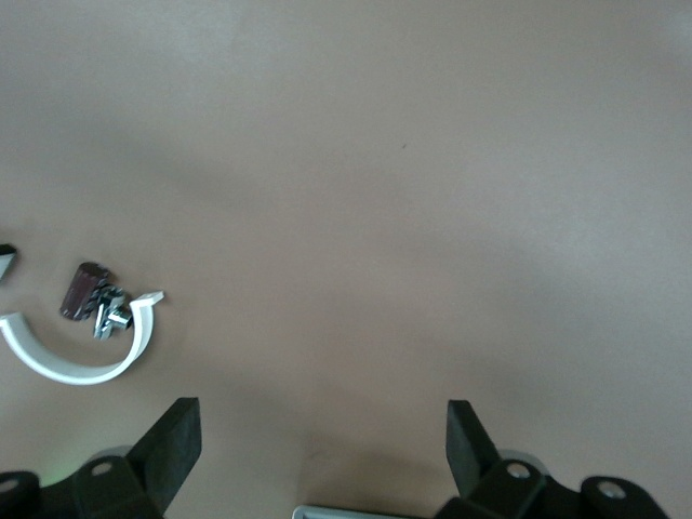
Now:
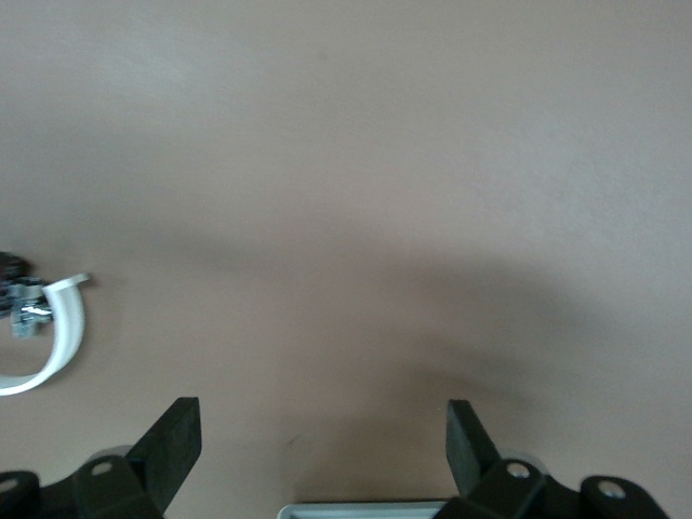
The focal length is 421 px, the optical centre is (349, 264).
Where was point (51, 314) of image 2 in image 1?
[128, 322]
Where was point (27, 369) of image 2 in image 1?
[102, 363]
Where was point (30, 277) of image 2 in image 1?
[115, 287]
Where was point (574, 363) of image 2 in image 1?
[566, 425]
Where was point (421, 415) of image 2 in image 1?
[429, 448]
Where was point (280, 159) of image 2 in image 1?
[350, 223]
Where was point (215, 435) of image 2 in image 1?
[250, 440]
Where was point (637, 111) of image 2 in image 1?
[659, 231]
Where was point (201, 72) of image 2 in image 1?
[295, 141]
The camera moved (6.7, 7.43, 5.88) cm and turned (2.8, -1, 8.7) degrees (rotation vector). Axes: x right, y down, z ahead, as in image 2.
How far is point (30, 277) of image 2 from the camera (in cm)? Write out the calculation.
In image 1: (115, 287)
Lens distortion: small
Without the rotation = (115, 287) rotated by (-2.8, 1, -8.7) degrees = (131, 342)
Shift in x = 131 - 30 = 101 px
Pixels from centre = 131 - 349 = -218 px
Depth = (focal length · move right - pixels from centre · move ahead) / shift = (421 · 6.7 - (-218) · 5.88) / 101 = (2820.7 - (-1281.84)) / 101 = 4102.54 / 101 = 40.6 cm
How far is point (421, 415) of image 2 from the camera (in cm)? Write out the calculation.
In image 1: (429, 448)
Lens distortion: small
Without the rotation = (429, 448) rotated by (-2.8, 1, -8.7) degrees = (468, 458)
Shift in x = 468 - 421 = 47 px
Pixels from centre = 468 - 349 = 119 px
Depth = (focal length · move right - pixels from centre · move ahead) / shift = (421 · 6.7 - 119 · 5.88) / 47 = (2820.7 - 699.72) / 47 = 2120.98 / 47 = 45.1 cm
